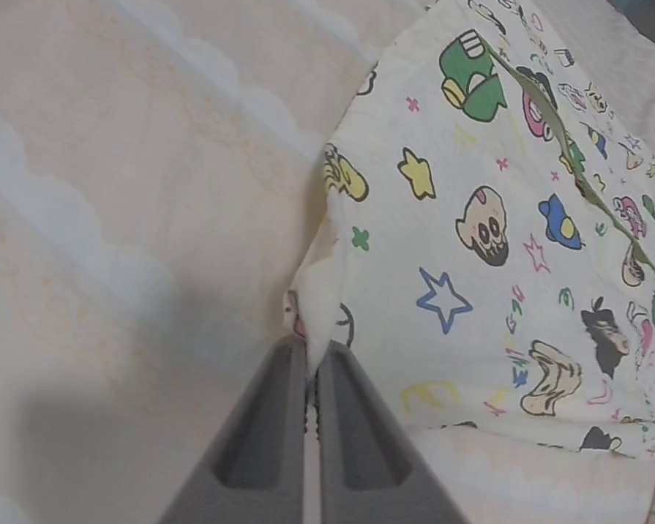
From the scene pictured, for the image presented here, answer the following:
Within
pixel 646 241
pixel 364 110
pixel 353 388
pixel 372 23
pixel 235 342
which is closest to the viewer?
pixel 353 388

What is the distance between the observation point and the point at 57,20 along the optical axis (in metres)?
0.092

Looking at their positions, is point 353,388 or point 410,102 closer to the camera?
point 353,388

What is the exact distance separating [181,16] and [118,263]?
98mm

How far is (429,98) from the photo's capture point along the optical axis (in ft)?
0.530

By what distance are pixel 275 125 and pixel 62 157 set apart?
7.4 centimetres

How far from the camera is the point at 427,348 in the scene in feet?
0.412

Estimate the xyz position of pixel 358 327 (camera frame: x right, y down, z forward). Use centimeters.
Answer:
(0.9, 1.9, 11.1)

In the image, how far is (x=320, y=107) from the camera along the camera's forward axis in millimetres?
147

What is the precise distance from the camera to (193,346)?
10.3cm

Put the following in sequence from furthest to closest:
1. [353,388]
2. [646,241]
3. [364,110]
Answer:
1. [646,241]
2. [364,110]
3. [353,388]

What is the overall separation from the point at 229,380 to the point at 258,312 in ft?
0.070

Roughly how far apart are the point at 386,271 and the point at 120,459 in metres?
0.091

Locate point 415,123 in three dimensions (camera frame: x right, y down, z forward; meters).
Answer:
(0.038, -0.058, 0.152)

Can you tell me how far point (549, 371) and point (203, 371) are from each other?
0.147 metres

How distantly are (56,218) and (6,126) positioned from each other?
0.104ft

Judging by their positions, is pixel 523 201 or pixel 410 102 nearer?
pixel 410 102

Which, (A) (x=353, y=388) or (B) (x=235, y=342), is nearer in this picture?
(A) (x=353, y=388)

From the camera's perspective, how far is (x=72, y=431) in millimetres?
83

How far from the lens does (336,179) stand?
0.121m

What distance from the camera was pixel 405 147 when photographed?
0.145 meters

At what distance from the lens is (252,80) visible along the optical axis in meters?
0.132

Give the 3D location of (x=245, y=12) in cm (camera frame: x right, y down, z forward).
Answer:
(-3.6, -10.6, 13.7)
